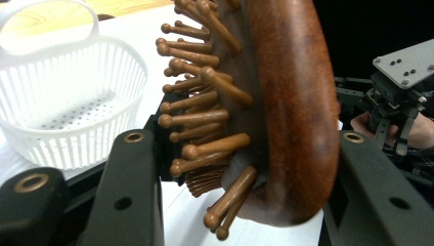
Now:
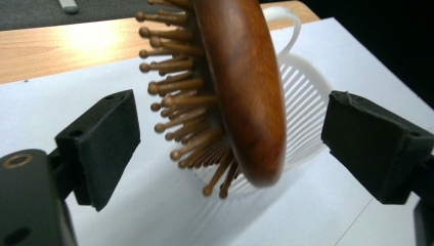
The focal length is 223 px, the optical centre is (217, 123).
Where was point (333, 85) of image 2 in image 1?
hidden
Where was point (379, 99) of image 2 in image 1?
hidden
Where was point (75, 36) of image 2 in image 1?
out of view
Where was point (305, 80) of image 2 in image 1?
[129, 56]
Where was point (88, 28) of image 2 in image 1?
out of view
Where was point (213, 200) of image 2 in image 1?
hidden
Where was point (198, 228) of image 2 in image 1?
hidden
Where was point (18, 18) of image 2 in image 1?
out of view
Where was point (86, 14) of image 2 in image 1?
out of view
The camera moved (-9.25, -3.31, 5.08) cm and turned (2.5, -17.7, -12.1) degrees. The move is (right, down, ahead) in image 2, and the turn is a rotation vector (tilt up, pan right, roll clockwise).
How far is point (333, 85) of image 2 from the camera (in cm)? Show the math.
In image 1: hidden, so can't triangulate
Depth ≈ 37.8 cm
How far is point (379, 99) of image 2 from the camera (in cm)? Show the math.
In image 1: hidden, so can't triangulate
Depth ≈ 40.1 cm
